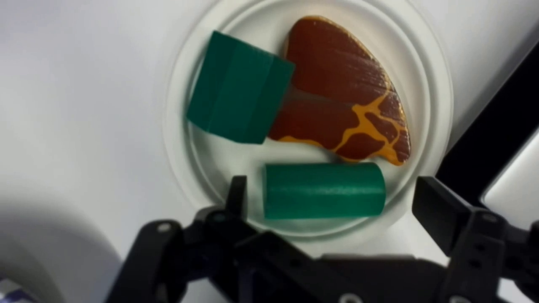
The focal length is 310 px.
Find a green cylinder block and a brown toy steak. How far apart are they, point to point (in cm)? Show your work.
Green cylinder block: pixel (324, 190), depth ≈ 16.3 cm
Brown toy steak: pixel (337, 93), depth ≈ 16.3 cm
Gap in the image plane ≈ 5.2 cm
Depth gap = 16.3 - 16.3 = 0.0 cm
Total distance = √(gap in the image plane² + depth gap²) = √(5.2² + 0.0²) = 5.2 cm
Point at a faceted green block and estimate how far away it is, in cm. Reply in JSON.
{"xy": [241, 88], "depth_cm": 13.7}
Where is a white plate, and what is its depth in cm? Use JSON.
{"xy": [440, 80], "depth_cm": 17.1}
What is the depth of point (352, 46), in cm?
15.8
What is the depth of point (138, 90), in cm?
15.8
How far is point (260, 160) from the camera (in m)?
0.17
